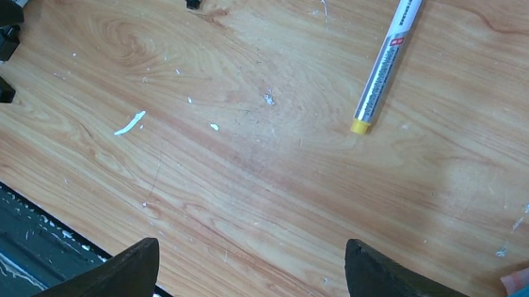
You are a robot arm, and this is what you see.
side-to-side offset of the white pen at [191, 0] from fingertips
3.4 cm to the left
Tell me whether the jaws would still fall short of the white pen at [191, 0] once pushed 20 cm along their axis. Yes or no?
No
